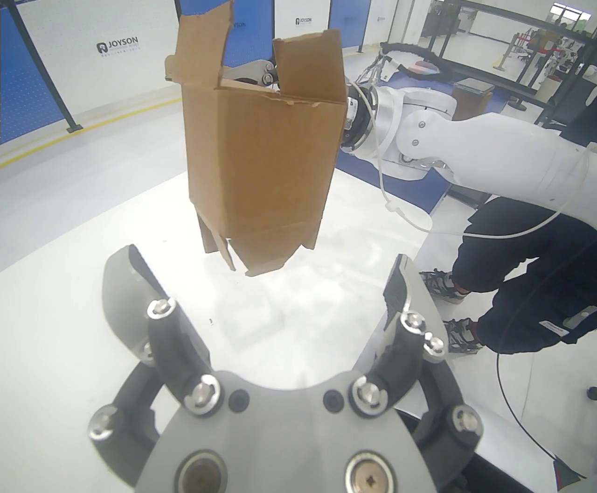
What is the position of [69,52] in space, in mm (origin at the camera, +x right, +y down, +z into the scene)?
(-2077, -1819, 1827)

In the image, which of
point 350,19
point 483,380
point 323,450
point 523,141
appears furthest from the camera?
point 350,19

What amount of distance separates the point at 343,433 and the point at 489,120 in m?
0.33

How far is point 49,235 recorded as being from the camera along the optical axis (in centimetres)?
132.9

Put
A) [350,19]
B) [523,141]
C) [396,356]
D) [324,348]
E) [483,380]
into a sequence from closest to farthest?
[396,356], [523,141], [324,348], [483,380], [350,19]

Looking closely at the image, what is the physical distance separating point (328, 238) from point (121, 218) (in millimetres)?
465

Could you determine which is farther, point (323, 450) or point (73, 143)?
point (73, 143)

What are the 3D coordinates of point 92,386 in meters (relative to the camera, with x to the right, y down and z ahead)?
(-0.276, 0.196, 0.289)

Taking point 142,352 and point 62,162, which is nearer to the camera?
point 142,352

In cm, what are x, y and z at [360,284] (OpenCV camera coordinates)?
(13.0, 7.0, 41.3)

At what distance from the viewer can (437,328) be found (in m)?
0.09

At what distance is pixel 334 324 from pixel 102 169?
2.28m

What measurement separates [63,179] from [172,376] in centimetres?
249.4

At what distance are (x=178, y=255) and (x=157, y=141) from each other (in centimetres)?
217.8

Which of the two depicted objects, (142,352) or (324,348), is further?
(324,348)

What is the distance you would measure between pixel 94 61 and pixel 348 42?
14.214 feet

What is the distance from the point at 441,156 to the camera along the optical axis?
0.25 meters

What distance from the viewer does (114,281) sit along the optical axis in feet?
0.26

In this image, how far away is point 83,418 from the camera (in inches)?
10.43

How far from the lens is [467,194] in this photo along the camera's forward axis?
5.331ft

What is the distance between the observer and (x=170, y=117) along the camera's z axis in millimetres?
2384

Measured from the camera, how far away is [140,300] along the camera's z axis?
7.8 centimetres

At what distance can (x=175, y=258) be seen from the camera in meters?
0.43
